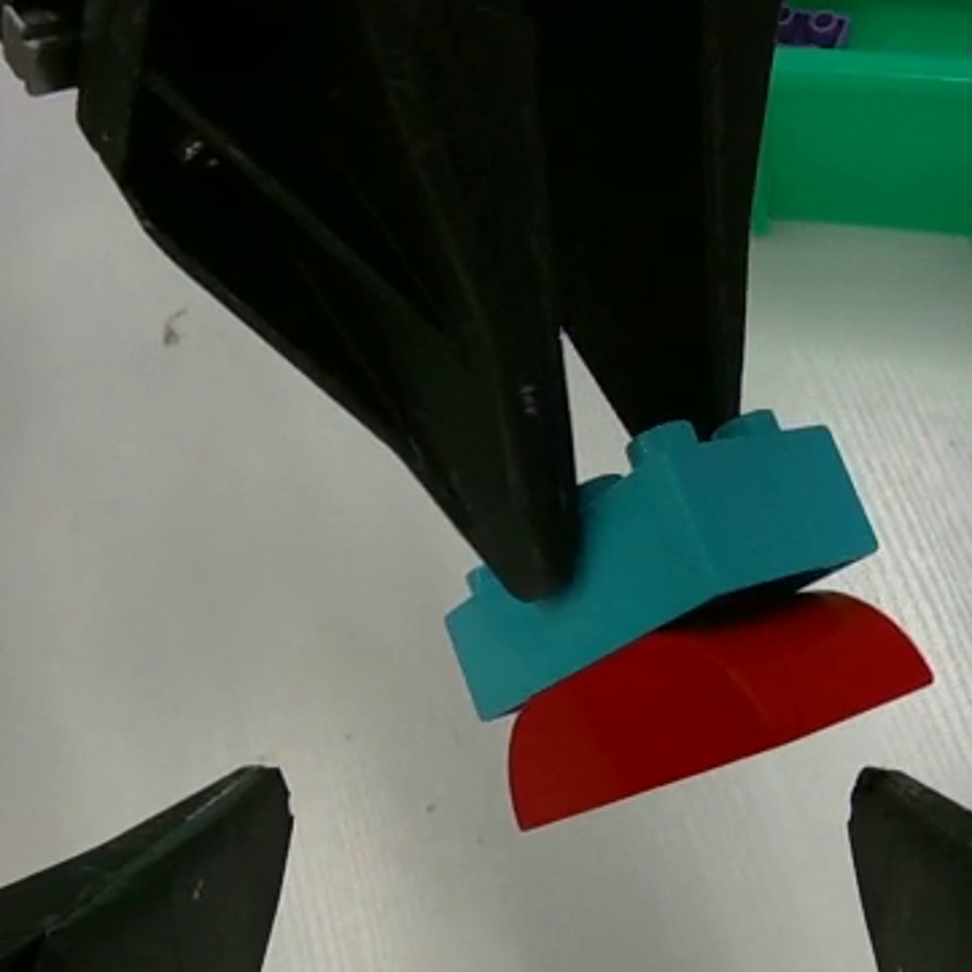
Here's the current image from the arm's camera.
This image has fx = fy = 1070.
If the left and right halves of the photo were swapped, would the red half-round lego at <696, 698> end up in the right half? no
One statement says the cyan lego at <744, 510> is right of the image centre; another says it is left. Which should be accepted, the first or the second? the first
